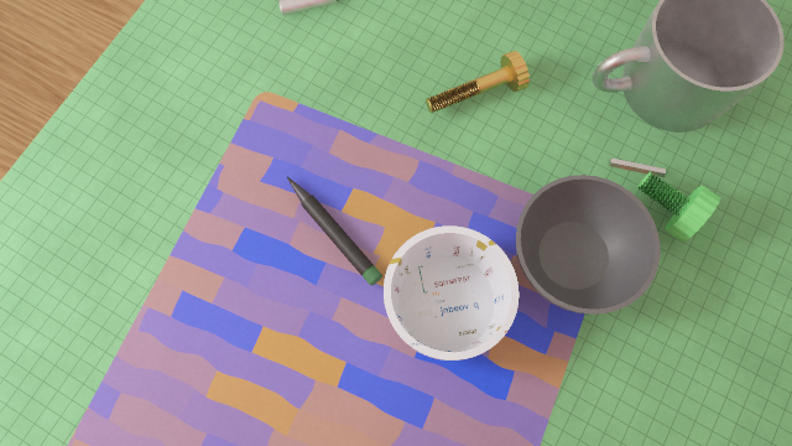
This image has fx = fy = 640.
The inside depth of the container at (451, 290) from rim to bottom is 4.0 centimetres.
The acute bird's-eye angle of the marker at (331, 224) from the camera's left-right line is 49°.
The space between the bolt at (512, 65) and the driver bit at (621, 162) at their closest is 7.9 centimetres.
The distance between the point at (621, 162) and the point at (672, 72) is 7.4 centimetres.
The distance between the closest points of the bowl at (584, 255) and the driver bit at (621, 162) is 3.8 centimetres.
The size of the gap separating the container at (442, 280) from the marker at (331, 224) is 0.9 centimetres.
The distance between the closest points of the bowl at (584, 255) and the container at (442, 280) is 0.7 centimetres.
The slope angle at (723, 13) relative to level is 88°.
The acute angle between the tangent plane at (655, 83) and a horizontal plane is 88°.
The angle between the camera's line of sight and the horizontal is 73°.
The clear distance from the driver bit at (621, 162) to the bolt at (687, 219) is 1.2 centimetres.
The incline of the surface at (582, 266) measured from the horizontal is 0°.
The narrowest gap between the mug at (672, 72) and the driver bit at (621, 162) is 3.1 centimetres.
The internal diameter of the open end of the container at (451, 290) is 7.5 centimetres.
